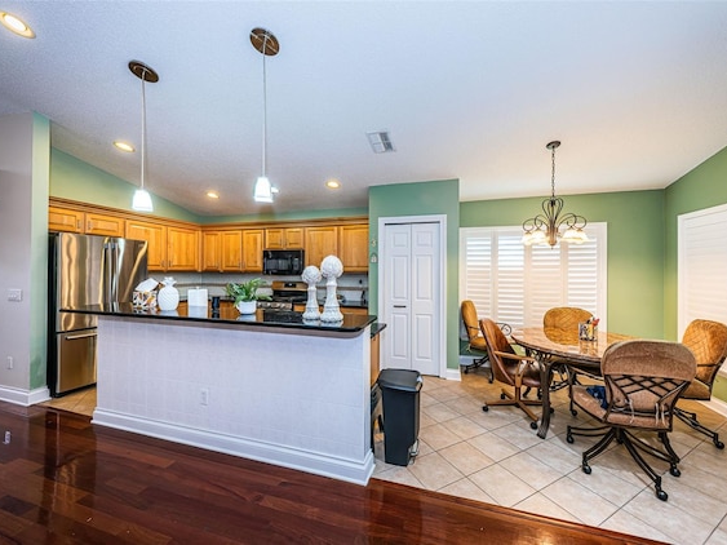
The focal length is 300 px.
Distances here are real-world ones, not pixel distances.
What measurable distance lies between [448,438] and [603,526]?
3.66 feet

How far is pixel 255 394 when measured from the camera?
7.66 feet

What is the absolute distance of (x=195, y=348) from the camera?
250 centimetres

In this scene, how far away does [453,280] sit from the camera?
13.2 ft

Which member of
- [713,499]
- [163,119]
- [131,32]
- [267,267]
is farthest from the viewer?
[267,267]

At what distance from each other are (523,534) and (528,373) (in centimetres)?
157

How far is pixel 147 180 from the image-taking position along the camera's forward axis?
15.7ft

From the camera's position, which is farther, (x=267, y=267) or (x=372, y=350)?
(x=267, y=267)

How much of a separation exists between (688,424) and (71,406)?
611 centimetres

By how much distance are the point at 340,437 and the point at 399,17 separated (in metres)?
2.79

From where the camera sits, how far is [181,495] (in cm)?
196

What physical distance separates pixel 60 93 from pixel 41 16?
1.03 m

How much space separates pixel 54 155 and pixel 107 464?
13.1 feet

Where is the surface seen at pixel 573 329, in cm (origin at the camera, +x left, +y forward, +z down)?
(-251, 352, 68)

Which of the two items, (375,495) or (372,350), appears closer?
(375,495)

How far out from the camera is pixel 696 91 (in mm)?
2260

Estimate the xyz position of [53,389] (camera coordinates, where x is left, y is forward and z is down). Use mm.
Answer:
(3475, 3571, 1315)

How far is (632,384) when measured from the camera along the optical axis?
1.98 meters

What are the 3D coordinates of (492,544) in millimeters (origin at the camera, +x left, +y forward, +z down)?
(-674, 1551, 1406)

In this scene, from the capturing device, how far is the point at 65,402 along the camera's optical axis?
3.44 metres

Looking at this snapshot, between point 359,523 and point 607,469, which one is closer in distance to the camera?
point 359,523

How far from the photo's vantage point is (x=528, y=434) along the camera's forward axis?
2.63 metres

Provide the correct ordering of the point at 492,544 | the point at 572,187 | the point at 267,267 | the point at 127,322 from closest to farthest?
the point at 492,544, the point at 127,322, the point at 572,187, the point at 267,267
